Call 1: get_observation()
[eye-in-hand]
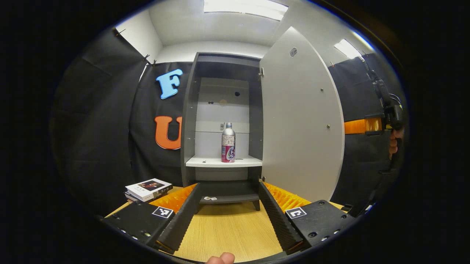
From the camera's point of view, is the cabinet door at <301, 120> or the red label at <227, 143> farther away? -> The red label.
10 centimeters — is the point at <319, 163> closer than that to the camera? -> No.
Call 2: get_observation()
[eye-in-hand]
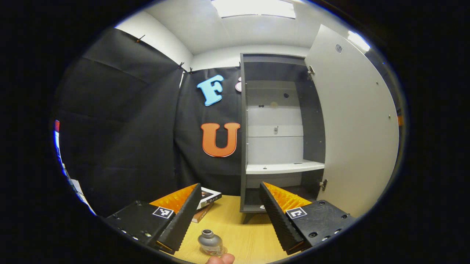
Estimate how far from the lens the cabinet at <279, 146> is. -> 64.2 centimeters.
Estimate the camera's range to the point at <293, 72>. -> 52.8 centimeters.
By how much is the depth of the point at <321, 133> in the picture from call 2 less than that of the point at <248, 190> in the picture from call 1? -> 10.6 centimeters.
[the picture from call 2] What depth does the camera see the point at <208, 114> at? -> 91.0 centimeters.
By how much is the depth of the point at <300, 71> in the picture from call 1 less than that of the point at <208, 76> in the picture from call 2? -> 75.1 centimeters.
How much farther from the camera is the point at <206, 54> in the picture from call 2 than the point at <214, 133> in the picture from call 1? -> 58.5 centimeters.
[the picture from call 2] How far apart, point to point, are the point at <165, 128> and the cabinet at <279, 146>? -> 80.1 centimeters.
